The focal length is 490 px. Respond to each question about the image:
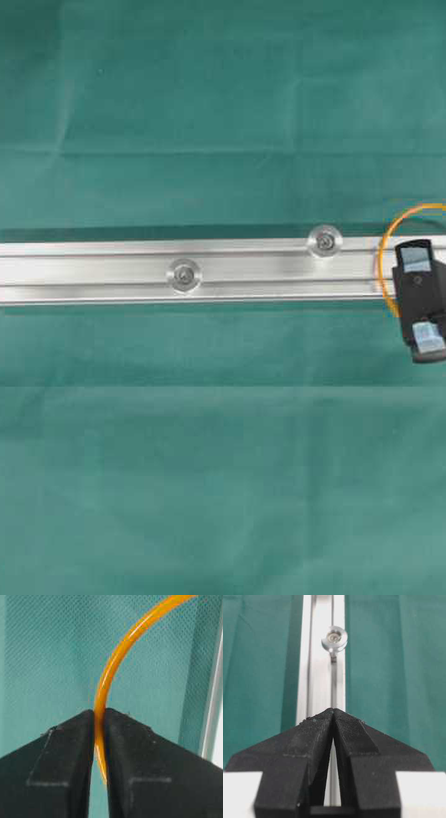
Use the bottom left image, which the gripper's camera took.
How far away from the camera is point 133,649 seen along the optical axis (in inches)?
8.31

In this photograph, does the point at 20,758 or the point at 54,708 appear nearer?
the point at 20,758

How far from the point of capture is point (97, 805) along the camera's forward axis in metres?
0.245

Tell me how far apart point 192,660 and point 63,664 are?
0.056 metres

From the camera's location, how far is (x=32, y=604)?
205 millimetres

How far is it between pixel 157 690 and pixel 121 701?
17 mm

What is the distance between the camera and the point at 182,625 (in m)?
0.206

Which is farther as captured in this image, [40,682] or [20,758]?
[40,682]

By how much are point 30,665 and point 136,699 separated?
0.050 m

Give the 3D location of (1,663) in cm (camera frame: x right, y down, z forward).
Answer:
(-4.9, -1.9, 21.6)

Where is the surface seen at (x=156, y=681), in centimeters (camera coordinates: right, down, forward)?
(2.0, -1.1, 21.5)

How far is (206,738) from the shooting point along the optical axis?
0.212 meters

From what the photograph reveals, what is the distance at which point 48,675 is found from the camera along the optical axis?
21.7 centimetres

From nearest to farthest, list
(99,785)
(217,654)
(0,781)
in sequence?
1. (0,781)
2. (217,654)
3. (99,785)

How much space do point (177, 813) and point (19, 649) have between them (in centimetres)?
15.0

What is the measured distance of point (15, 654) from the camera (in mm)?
214

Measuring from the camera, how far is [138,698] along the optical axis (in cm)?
21.8

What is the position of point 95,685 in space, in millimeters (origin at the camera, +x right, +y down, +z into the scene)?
(-7, -9, 218)

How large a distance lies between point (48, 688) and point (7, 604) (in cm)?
4.1

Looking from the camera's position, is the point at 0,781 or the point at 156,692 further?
the point at 156,692

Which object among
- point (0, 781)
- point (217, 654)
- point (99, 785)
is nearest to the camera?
point (0, 781)

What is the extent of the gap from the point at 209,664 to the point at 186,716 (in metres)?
0.026

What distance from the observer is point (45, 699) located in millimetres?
221
